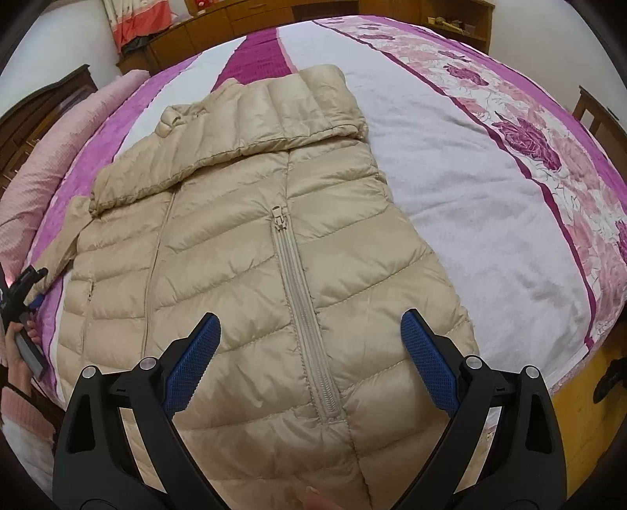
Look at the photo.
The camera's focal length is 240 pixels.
### How far is point (223,323) from me, looking through this camera?
Approximately 13.8 cm

### Say how far point (437,337) is from point (473,404).
Approximately 4.0 cm

### Point (231,277) and point (331,340): which of them is farther from the lens?
Point (231,277)

### Can you tell how far point (437,337) is from the camera?
Approximately 8.4 cm

